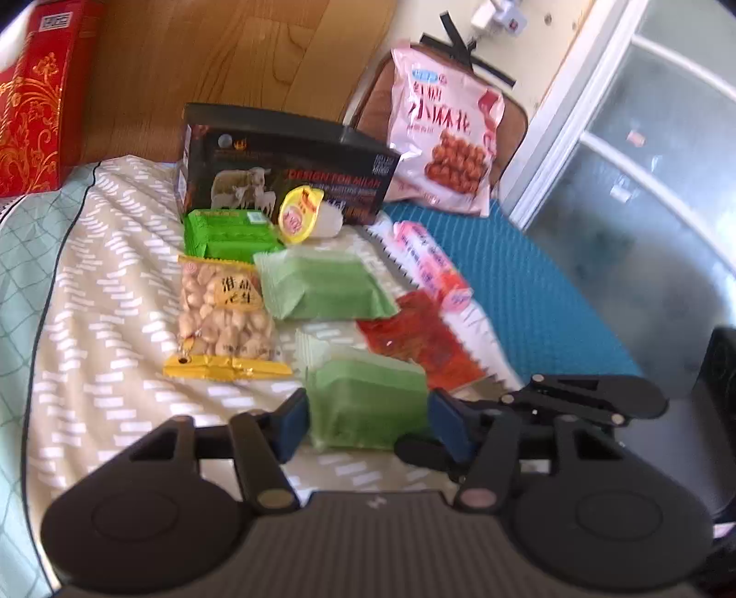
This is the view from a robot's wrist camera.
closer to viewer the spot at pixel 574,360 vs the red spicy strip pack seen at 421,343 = The red spicy strip pack seen at 421,343.
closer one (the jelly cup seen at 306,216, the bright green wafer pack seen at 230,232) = The bright green wafer pack.
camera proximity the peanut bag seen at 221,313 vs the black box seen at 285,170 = The peanut bag.
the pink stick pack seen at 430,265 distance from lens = 306 mm.
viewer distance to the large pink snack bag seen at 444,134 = 414 mm.
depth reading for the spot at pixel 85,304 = 148 mm.
